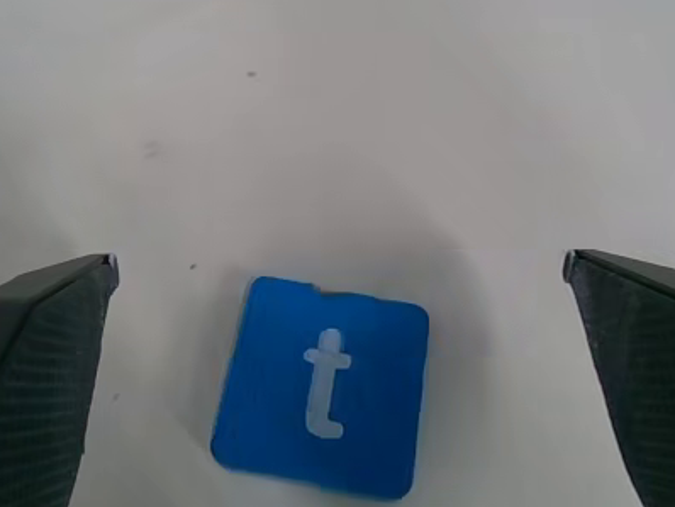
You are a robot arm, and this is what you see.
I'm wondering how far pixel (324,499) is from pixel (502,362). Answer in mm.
40 mm.
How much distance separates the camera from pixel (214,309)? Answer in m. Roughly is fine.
0.13 m.
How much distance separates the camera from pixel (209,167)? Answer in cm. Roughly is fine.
14 cm.
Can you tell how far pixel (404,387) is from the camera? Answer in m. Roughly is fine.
0.11 m.
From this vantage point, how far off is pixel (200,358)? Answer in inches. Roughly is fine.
5 in.
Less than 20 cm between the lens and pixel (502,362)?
Yes.
